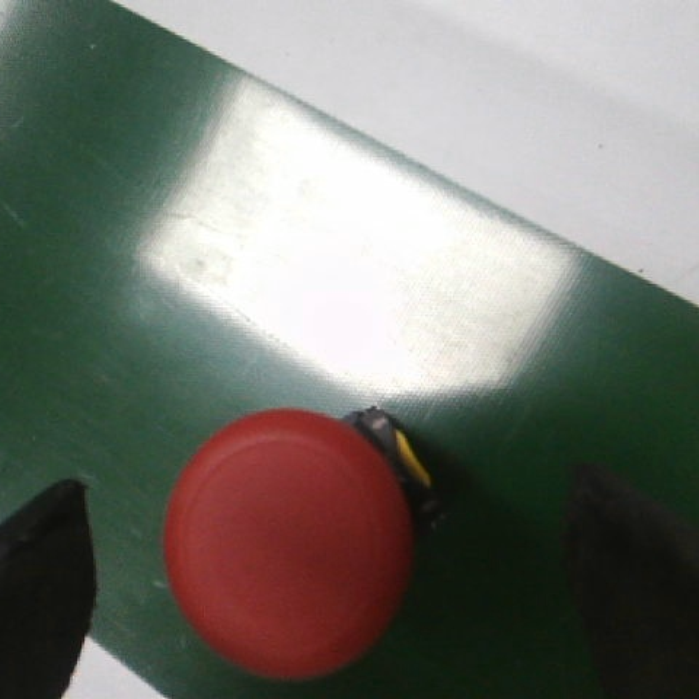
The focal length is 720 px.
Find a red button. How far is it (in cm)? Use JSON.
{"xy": [289, 532], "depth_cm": 11.0}
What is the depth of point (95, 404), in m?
0.19
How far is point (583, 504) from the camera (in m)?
0.11
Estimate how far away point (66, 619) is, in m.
0.10
